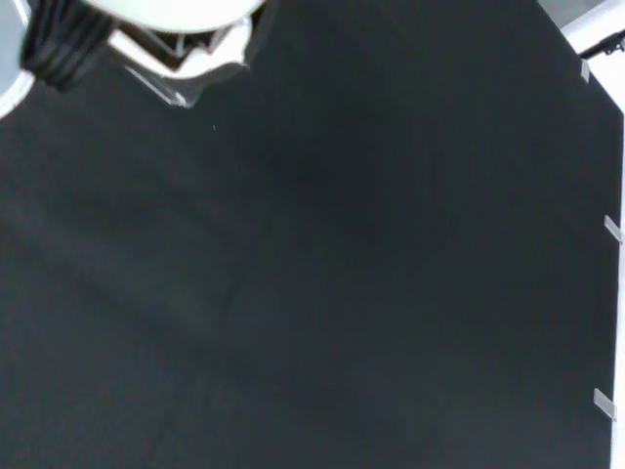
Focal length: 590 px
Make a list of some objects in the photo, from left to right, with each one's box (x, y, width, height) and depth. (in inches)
1. gray tape strip: [581, 60, 10, 23], 35.2 in
2. gray tape strip: [594, 389, 23, 33], 26.2 in

